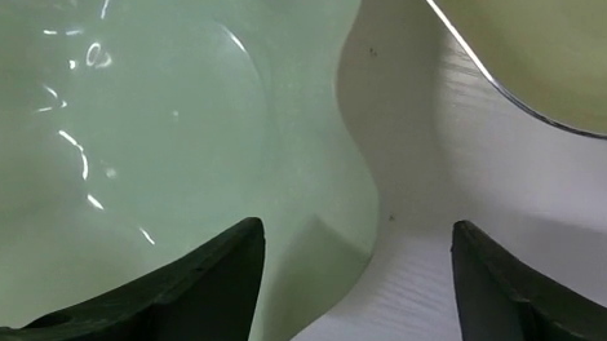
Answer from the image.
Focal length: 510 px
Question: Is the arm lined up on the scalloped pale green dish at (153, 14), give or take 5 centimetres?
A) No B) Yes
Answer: A

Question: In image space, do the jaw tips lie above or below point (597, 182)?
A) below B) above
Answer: A

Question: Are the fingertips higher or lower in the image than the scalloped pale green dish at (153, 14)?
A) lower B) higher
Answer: A

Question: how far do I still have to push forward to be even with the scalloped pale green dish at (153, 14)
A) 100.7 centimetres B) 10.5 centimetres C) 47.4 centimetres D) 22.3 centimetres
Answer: B

